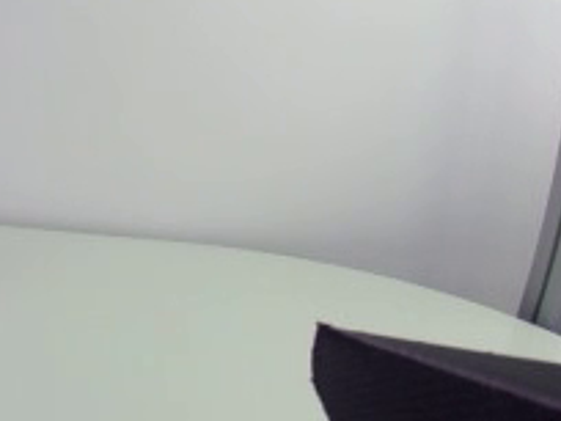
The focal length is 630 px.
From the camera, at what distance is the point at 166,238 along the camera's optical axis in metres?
0.81

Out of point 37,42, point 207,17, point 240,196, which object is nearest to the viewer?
point 37,42

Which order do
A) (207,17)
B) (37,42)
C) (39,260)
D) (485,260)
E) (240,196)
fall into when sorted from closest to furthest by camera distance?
(39,260), (37,42), (207,17), (240,196), (485,260)

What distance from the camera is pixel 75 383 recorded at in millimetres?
432

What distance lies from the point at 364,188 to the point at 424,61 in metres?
0.20

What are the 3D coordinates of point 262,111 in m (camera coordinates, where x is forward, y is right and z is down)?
(0.803, -0.022, -0.127)

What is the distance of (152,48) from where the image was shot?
742 millimetres

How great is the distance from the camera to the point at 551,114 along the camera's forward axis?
0.93 meters

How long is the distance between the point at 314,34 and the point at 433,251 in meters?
0.37

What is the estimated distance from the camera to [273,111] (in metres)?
0.81

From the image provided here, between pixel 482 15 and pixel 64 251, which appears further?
pixel 482 15

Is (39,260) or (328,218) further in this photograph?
(328,218)

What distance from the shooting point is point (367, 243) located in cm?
90.0

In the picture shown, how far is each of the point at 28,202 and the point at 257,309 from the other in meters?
0.34

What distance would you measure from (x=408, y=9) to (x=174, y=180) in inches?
15.53

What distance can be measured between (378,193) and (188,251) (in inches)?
11.32

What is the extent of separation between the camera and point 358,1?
31.37 inches

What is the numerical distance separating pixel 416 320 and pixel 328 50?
361 mm

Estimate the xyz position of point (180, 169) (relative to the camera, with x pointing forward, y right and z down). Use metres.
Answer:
(0.796, -0.128, -0.053)

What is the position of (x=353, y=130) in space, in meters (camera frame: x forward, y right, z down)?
(0.845, 0.101, -0.106)

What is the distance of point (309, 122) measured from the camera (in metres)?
0.82

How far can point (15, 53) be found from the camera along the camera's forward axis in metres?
0.70

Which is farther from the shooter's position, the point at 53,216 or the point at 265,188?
the point at 265,188
